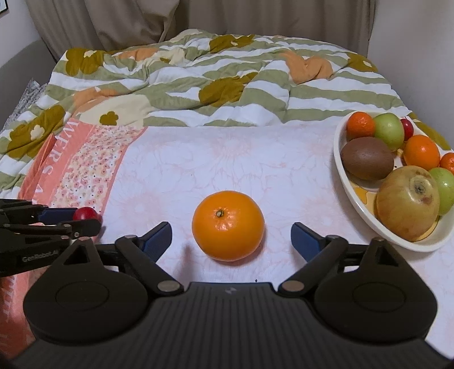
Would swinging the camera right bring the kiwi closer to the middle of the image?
yes
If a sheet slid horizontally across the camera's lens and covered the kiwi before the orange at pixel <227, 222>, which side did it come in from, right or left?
right
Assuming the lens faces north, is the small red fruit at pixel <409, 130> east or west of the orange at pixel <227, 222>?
east
